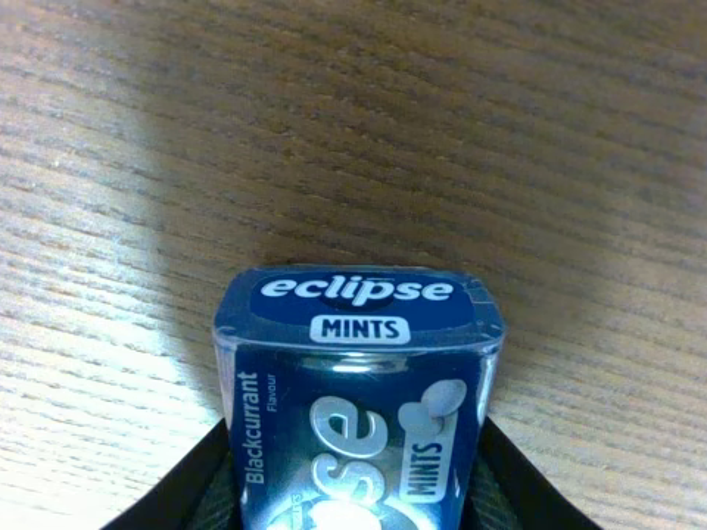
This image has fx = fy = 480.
- depth to the spot at (354, 90): 7.0 cm
- true distance the spot at (329, 109) to the spot at (635, 212): 5.2 cm
- the spot at (355, 223) z-depth: 7.8 cm
- camera range to the spot at (329, 109): 7.1 cm
